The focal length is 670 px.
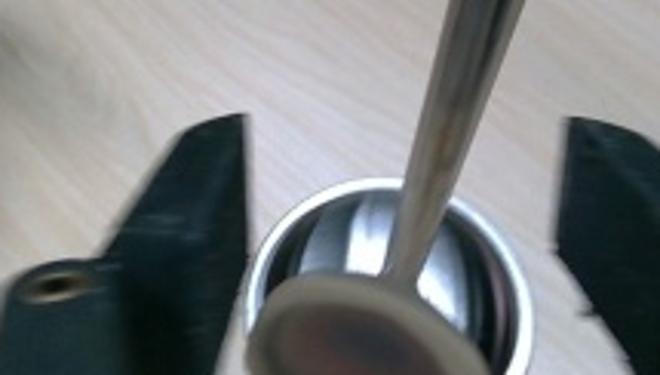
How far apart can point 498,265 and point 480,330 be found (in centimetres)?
3.7

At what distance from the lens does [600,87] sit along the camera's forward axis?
0.427 metres

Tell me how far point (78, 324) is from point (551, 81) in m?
0.410

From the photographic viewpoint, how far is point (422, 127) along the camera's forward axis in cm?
21.0

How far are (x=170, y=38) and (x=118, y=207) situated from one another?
0.124 metres

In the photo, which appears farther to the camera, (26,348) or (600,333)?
(600,333)

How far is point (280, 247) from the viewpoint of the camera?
35.6 cm

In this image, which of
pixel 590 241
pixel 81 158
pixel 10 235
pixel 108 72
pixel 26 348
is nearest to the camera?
pixel 26 348

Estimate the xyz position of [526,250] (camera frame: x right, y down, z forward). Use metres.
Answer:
(0.108, 0.034, 0.370)

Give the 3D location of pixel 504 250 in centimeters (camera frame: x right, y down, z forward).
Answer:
(9.4, 3.3, 36.1)

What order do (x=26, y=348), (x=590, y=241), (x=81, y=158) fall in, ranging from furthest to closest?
(x=81, y=158) > (x=590, y=241) > (x=26, y=348)

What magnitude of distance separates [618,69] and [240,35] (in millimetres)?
253

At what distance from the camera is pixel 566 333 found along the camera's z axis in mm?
347

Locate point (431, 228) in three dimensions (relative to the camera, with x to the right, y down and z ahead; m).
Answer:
(0.039, 0.016, 0.259)

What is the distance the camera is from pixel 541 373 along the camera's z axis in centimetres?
33.7

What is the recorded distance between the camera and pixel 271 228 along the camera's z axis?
14.37 inches

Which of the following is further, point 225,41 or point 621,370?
point 225,41

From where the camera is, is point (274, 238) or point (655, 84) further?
point (655, 84)

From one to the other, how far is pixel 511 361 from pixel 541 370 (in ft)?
0.061

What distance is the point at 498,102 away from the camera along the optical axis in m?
0.419

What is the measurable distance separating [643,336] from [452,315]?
27.0cm

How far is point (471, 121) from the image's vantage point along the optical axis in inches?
7.97

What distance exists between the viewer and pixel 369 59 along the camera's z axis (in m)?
0.430
